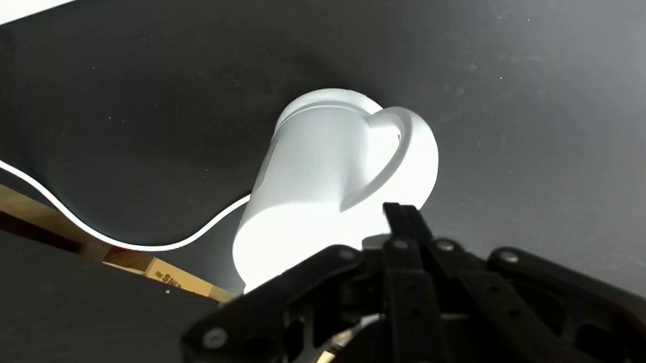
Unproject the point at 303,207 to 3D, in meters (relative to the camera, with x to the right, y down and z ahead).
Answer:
(-0.013, 0.018, 0.260)

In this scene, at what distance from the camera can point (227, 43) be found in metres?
0.380

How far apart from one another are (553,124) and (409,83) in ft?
0.492

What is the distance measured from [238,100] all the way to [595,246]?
0.460m

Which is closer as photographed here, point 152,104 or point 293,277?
point 293,277

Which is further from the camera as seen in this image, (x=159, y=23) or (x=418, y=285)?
(x=159, y=23)

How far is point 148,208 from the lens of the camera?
1.780 feet

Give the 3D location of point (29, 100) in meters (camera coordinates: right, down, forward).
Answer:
(-0.334, -0.092, 0.454)

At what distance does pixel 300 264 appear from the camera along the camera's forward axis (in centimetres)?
11.6

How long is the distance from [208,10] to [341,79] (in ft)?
0.452

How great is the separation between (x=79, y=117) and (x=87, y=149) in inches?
1.79

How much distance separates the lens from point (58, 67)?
422mm

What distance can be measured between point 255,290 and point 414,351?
4.6 centimetres

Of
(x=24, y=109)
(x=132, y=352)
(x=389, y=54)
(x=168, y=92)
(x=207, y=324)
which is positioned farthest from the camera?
(x=132, y=352)

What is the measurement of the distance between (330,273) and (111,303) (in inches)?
34.15

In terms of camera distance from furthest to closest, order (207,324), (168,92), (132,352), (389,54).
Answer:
1. (132,352)
2. (168,92)
3. (389,54)
4. (207,324)

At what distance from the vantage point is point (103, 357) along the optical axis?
0.751 meters

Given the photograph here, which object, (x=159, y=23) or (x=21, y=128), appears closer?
(x=159, y=23)

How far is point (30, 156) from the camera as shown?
0.508 m

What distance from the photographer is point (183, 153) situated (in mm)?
473

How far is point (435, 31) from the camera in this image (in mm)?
346

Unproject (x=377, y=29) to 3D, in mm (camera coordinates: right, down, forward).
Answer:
(49, -137, 352)

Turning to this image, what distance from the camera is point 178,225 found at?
0.557 meters
